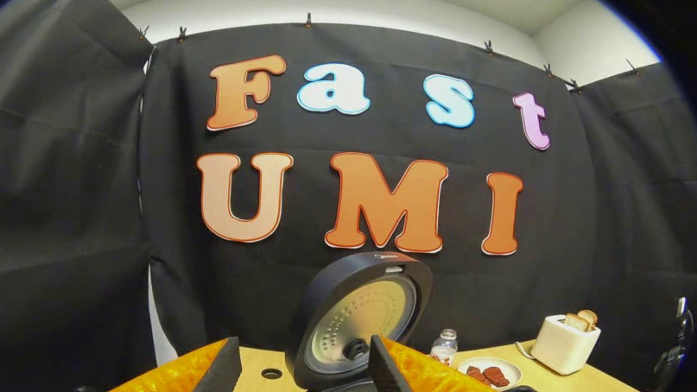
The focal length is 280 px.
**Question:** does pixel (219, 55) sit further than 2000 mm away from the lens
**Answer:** no

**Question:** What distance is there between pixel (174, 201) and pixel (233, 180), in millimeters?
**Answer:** 236

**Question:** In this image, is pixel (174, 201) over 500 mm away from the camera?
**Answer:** yes

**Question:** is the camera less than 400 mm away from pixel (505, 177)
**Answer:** no

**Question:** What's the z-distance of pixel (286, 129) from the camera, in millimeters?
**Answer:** 810

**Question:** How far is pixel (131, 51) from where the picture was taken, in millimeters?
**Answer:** 649

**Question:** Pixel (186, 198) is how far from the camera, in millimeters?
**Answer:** 795

